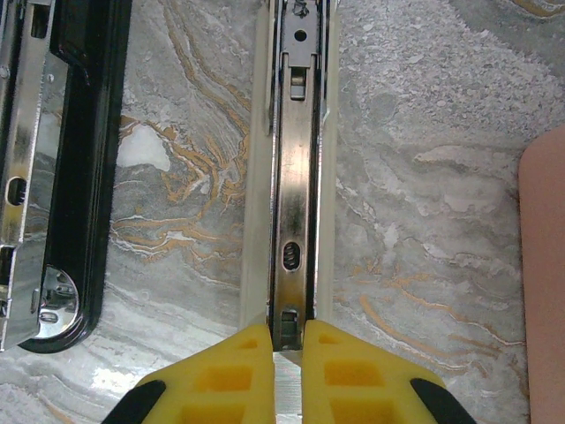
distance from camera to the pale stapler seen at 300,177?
108 millimetres.
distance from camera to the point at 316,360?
71 millimetres.
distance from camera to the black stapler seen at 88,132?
128 millimetres.
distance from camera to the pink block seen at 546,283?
122 millimetres.
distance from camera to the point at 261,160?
133 millimetres.
